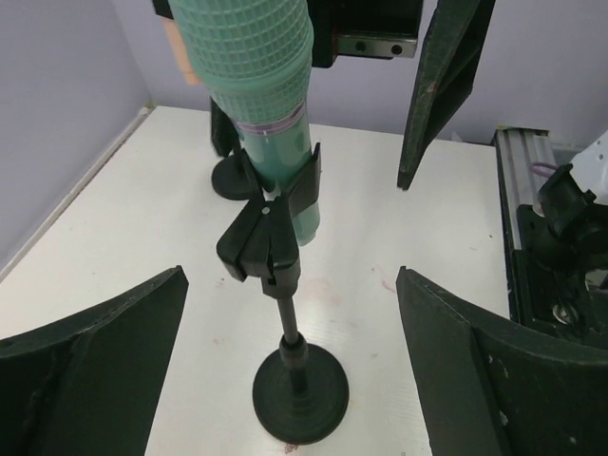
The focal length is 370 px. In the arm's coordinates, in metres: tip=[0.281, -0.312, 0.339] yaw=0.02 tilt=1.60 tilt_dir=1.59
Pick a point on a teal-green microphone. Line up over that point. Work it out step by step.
Teal-green microphone: at (250, 47)
Spot straight below the gripper: (318, 452)
Error right in the picture ≈ -0.007 m
Error up in the picture ≈ 0.039 m
Picture right, in the arm's axes = (cos(yaw), sin(yaw)) = (cos(0.02), sin(0.02)) = (1.000, 0.020)
Picture up, in the arm's axes = (-sin(yaw), cos(yaw)) = (-0.020, 1.000)
Move = error right * picture right + error up * picture up = -0.007 * (1.000, 0.020) + 0.039 * (-0.020, 1.000) = (-0.008, 0.039) m
New position = tip + move = (0.281, -0.312) + (-0.008, 0.039) = (0.273, -0.273) m
Distance to move = sqrt((-0.008)^2 + 0.039^2) = 0.040 m
Already lined up (within 0.02 m)? 0.040 >= 0.02, so no
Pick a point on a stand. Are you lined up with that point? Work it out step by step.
Stand: at (300, 384)
Spot straight below the gripper: (318, 452)
Error right in the picture ≈ -0.017 m
Error up in the picture ≈ 0.055 m
Picture right, in the arm's axes = (cos(yaw), sin(yaw)) = (cos(0.02), sin(0.02)) = (1.000, 0.020)
Picture up, in the arm's axes = (-sin(yaw), cos(yaw)) = (-0.020, 1.000)
Move = error right * picture right + error up * picture up = -0.017 * (1.000, 0.020) + 0.055 * (-0.020, 1.000) = (-0.018, 0.055) m
New position = tip + move = (0.281, -0.312) + (-0.018, 0.055) = (0.263, -0.257) m
Distance to move = sqrt((-0.018)^2 + 0.055^2) = 0.058 m
Lined up (within 0.02 m)? 0.058 >= 0.02, so no
